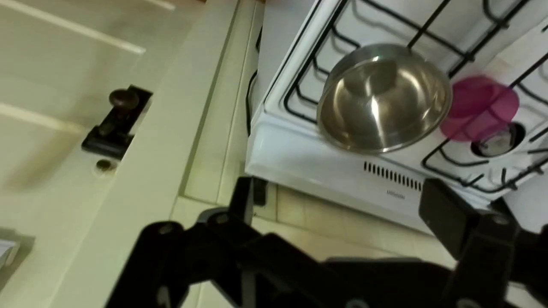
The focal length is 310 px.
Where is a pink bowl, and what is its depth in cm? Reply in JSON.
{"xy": [479, 107], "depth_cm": 50.7}
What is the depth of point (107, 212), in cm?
47.9
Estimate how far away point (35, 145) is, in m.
0.606
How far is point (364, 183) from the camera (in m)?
0.666
